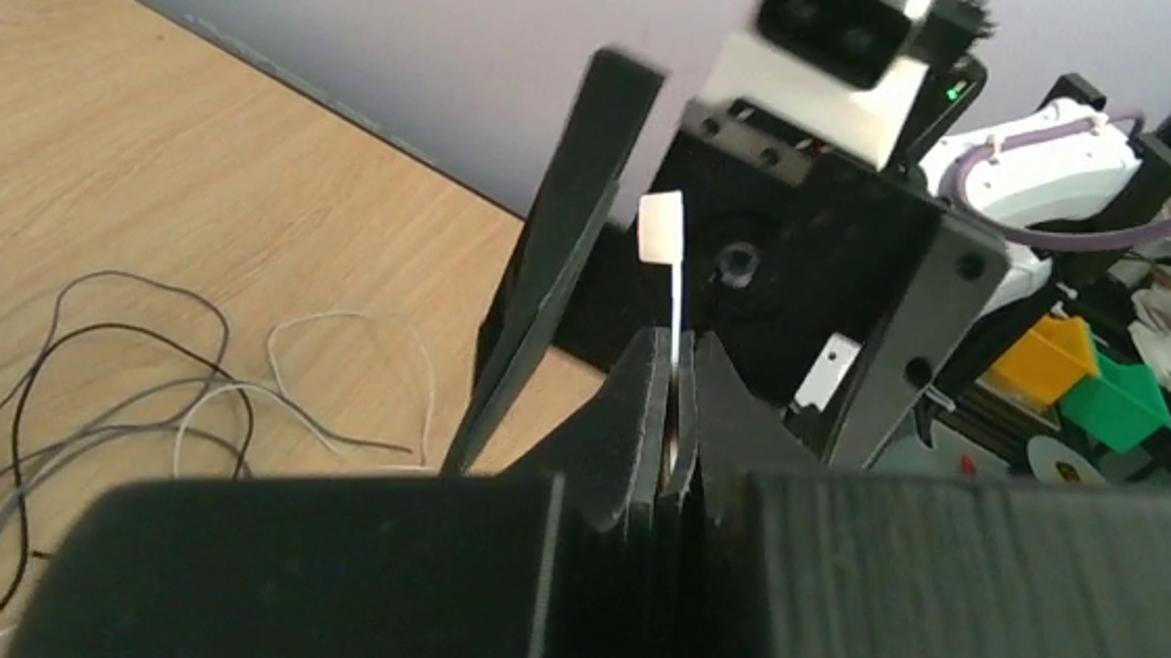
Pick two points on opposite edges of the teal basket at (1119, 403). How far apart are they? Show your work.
Real size ≈ 10.9 cm
Edge pixels: (1090, 378), (1154, 432)
Size in the image = sqrt((1154 - 1090)^2 + (432 - 378)^2) = 84 px
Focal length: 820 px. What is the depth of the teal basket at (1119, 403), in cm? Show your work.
Distance = focal length * real size / size in the image = 820 * 10.9 / 84 = 106.4 cm
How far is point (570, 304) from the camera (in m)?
0.268
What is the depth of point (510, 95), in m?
0.820
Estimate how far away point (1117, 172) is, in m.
0.460
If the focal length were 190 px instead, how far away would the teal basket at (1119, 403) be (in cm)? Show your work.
Distance = focal length * real size / size in the image = 190 * 10.9 / 84 = 24.7 cm
